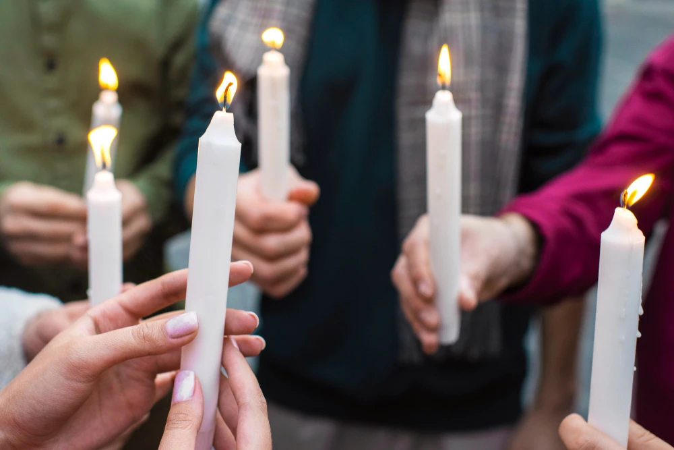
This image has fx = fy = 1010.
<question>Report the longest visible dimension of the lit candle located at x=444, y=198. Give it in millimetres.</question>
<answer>~195mm</answer>
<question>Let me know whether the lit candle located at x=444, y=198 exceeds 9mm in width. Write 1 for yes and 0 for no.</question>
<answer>1</answer>
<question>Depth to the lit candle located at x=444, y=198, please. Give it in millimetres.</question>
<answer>~663mm</answer>
